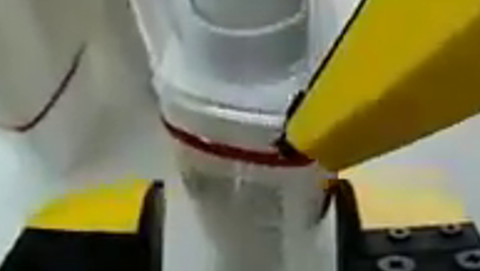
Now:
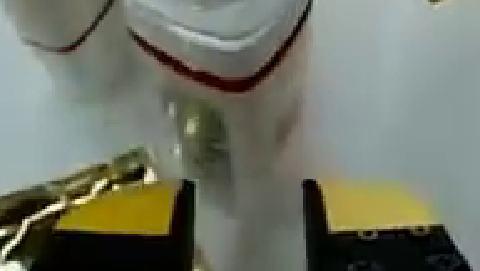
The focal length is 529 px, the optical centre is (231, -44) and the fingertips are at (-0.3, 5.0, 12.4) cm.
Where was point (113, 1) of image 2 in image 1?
[70, 77]
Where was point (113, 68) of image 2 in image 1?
[74, 148]
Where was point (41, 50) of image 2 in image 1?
[1, 129]
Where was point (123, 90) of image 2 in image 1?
[84, 171]
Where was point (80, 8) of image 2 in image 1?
[37, 86]
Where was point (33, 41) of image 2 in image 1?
out of view
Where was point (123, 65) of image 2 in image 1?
[84, 146]
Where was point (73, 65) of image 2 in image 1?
[34, 145]
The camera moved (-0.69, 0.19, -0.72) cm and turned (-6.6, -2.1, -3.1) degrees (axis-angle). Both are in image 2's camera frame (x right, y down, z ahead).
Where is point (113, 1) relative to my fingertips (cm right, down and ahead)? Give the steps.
Same point in image 1: (70, 77)
Lens distortion: too large to triangulate
Depth ~ 16.0 cm
Right of the camera = (x - centre x) * depth / focal length = (113 - 231) * 16.0 / 529 = -3.6 cm
Down from the camera = (y - centre y) * depth / focal length = (1 - (-44)) * 16.0 / 529 = 1.4 cm
From the fingertips = (right, down, depth) - fingertips = (-3.6, 1.4, 16.0) - (-0.3, 5.0, 12.4) = (-3.3, -3.6, 3.6) cm
Between the fingers? no
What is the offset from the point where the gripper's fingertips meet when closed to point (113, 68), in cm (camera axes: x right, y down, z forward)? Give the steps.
Same point in image 1: (74, 148)
Lens distortion: too large to triangulate
Depth ~ 17.2 cm
Right of the camera ~ -4.0 cm
Down from the camera ~ 3.8 cm
From the fingertips = (right, down, depth) - fingertips = (-4.0, 3.8, 17.2) - (-0.3, 5.0, 12.4) = (-3.7, -1.2, 4.8) cm
Between the fingers? no
